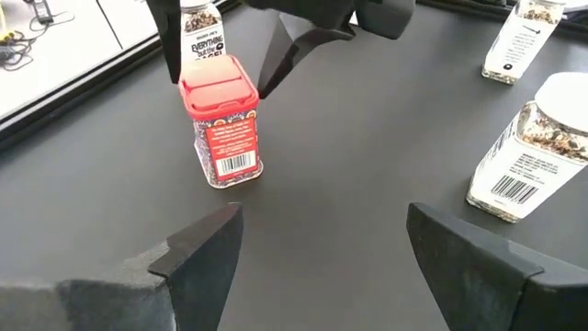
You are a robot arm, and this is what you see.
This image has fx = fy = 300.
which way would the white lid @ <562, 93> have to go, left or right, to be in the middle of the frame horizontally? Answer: Left
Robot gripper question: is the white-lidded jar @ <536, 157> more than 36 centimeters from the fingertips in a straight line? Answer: No
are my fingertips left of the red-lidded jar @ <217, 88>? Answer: No
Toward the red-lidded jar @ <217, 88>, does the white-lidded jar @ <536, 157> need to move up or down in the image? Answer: Up
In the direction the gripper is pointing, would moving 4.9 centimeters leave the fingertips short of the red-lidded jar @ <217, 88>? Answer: Yes
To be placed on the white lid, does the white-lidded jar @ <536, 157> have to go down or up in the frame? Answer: Up
